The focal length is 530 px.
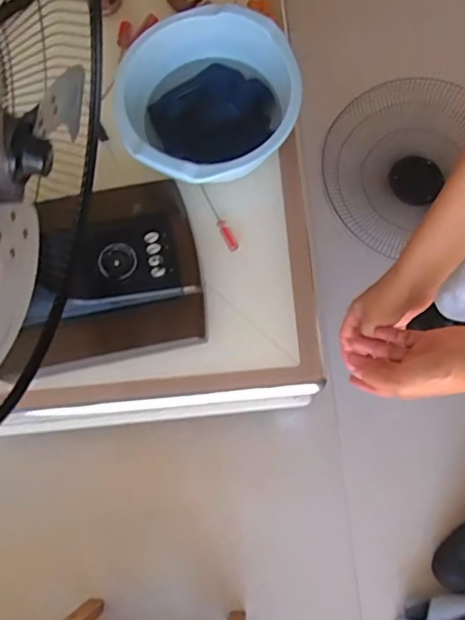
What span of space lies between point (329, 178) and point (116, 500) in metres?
0.924

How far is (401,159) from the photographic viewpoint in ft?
4.396

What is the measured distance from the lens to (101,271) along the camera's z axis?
0.787 m

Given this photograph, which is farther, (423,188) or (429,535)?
(423,188)

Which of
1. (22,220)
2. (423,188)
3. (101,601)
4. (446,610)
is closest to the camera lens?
(22,220)

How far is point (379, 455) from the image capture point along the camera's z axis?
1.200 meters

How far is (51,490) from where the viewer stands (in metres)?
1.220

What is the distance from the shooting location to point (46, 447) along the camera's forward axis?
1226 millimetres

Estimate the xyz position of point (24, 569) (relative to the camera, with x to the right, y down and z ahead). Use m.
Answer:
(-0.444, 0.557, 1.176)

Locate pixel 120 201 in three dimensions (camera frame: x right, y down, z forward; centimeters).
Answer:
(-16.9, -16.6, 83.1)

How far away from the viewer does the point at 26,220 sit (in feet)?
1.595

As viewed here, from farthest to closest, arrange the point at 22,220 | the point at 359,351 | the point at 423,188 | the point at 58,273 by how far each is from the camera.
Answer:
1. the point at 423,188
2. the point at 58,273
3. the point at 359,351
4. the point at 22,220

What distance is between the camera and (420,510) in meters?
1.188

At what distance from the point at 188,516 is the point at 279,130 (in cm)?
90.0

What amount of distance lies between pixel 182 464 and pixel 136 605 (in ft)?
1.007

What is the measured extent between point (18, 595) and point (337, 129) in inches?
50.45

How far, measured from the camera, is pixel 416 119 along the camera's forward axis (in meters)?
1.328

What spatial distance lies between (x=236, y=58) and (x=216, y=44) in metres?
0.038

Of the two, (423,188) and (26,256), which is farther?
(423,188)

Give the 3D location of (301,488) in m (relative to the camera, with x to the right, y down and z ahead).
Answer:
(0.166, 0.427, 1.262)

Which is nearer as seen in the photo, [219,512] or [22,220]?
[22,220]

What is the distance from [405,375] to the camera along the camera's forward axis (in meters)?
0.461

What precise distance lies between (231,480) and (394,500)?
1.269 feet
